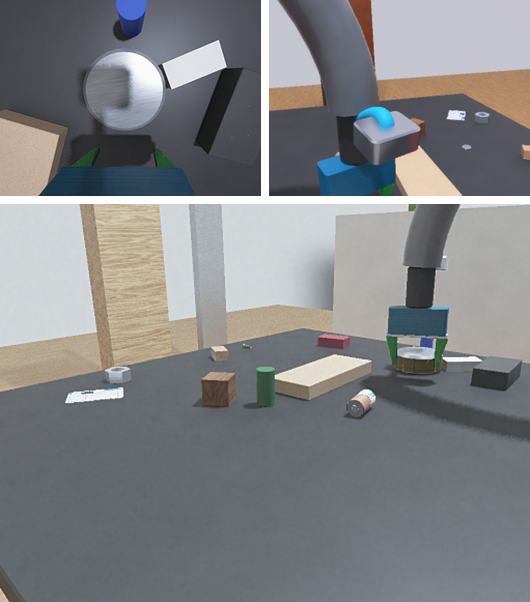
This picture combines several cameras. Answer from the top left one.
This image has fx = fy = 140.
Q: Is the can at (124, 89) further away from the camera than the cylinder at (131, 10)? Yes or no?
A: yes
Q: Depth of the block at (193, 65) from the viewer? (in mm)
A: 149 mm
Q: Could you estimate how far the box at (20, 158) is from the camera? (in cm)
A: 16.8 cm
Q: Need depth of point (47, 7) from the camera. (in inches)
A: 6.3 in
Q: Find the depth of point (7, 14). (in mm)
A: 162 mm
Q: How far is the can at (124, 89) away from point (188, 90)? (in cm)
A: 8.6 cm
